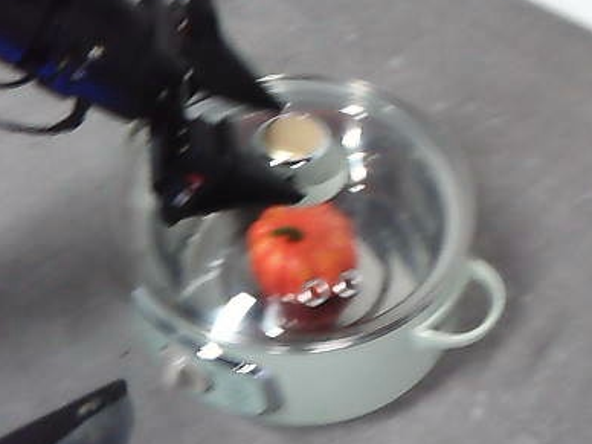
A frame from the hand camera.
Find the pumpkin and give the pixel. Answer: (302, 250)
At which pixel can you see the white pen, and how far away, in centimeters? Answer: White pen not visible
